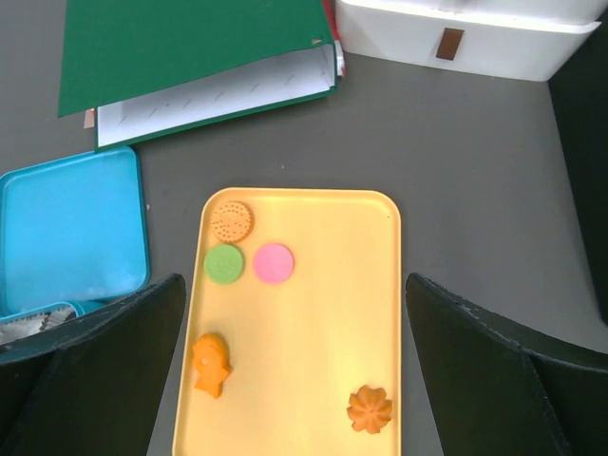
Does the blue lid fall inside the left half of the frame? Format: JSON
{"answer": "yes"}
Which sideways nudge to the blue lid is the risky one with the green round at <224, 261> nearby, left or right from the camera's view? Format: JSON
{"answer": "right"}
